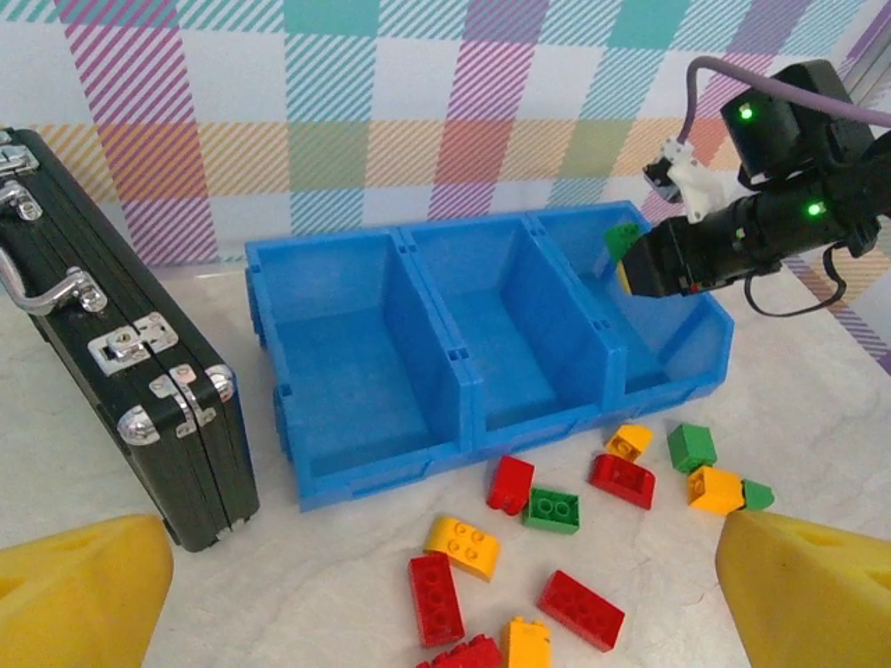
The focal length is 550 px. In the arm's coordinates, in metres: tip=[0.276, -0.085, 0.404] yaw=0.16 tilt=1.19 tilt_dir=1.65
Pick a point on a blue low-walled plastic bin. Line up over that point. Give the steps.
Blue low-walled plastic bin: pixel (377, 466)
Spot straight below the gripper: below the picture
Gap right in the picture ≈ 0.009 m
Gap up in the picture ≈ 0.189 m
Picture right, in the arm's axes = (cos(yaw), sin(yaw)) = (cos(0.16), sin(0.16)) = (0.987, 0.159)
Picture up, in the arm's axes = (-sin(yaw), cos(yaw)) = (-0.159, 0.987)
Move = gap right · picture right + gap up · picture up = 0.009 · (0.987, 0.159) + 0.189 · (-0.159, 0.987) = (-0.021, 0.188) m
New position = tip + move = (0.276, -0.085) + (-0.021, 0.188) = (0.255, 0.103) m
Length of the move = √((-0.021)² + 0.188²) = 0.189 m
Already lined up (within 0.02 m)? 0.189 ≥ 0.02, so no
